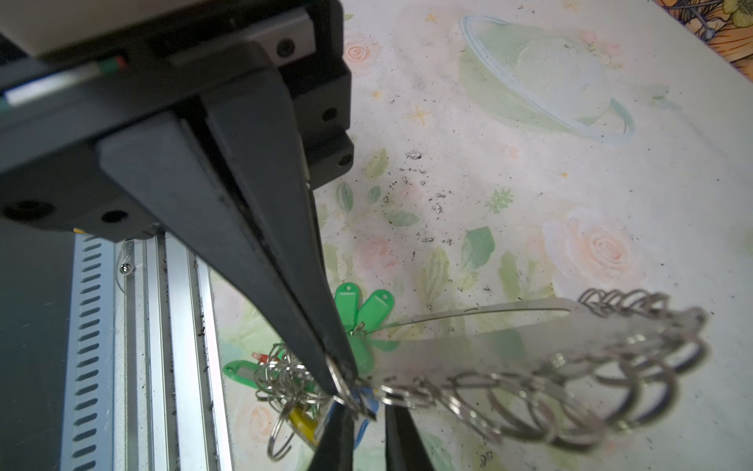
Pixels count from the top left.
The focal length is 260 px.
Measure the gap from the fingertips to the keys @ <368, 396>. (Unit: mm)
13 millimetres.
